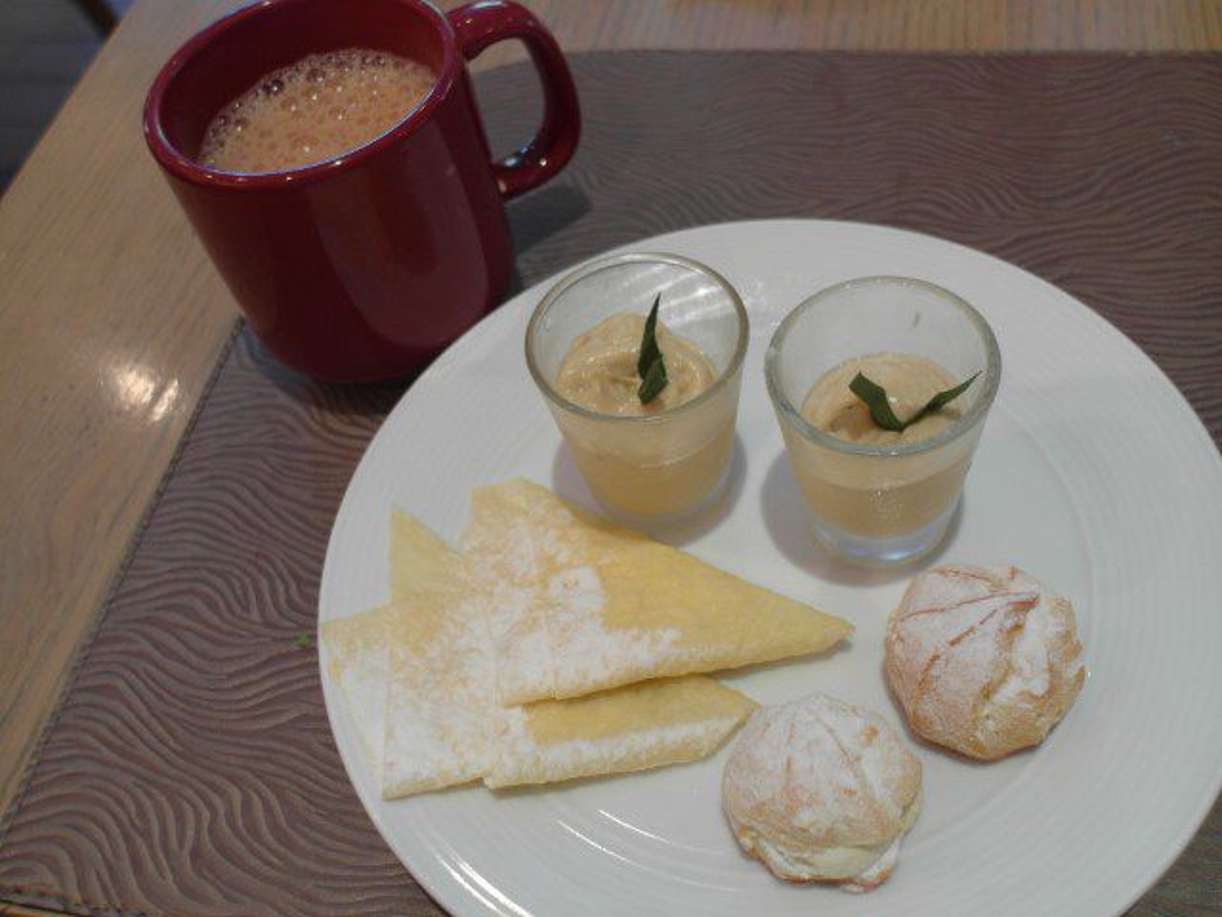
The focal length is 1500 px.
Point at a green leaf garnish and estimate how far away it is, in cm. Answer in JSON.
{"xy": [884, 405], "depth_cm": 35.3}
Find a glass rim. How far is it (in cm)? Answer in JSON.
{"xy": [883, 449], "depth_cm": 33.9}
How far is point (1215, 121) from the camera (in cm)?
46.5
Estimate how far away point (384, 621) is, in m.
0.37
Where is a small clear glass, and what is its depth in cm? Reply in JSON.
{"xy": [860, 472], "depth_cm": 35.0}
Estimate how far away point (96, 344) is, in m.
0.48
